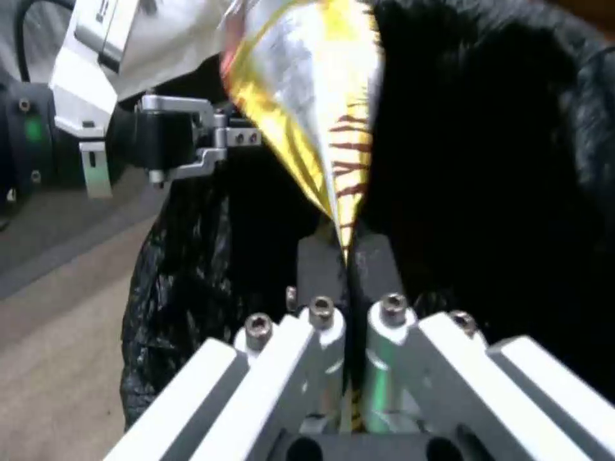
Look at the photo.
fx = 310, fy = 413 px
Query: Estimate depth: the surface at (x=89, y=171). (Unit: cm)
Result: approx. 18.6 cm
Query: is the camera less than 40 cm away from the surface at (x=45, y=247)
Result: nope
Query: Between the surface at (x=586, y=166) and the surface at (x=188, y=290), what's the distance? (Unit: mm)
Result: approx. 237 mm
